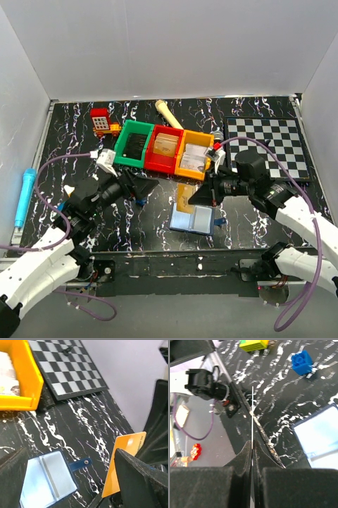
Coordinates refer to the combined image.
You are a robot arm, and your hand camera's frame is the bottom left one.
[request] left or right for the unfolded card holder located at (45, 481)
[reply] Left.
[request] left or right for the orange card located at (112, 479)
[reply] Right.
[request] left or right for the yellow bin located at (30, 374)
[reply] Left.
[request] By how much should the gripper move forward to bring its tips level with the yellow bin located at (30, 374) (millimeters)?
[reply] 266 mm.
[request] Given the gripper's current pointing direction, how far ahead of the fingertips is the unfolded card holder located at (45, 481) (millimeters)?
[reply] 80 mm.
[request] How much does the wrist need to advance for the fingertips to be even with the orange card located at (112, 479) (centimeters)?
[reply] 2.1 cm.
